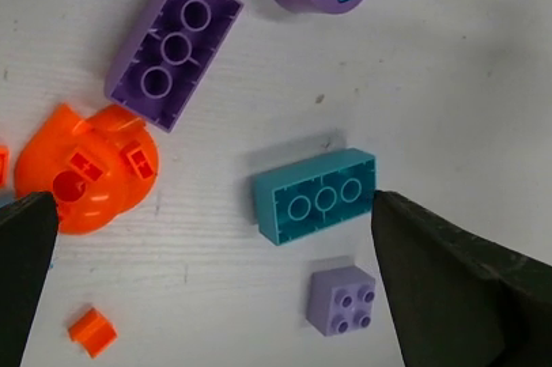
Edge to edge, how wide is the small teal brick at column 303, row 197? 36 mm
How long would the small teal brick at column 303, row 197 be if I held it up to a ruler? 66 mm
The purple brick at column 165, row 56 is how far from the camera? 217 mm
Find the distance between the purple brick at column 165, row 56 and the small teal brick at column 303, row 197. 103 mm
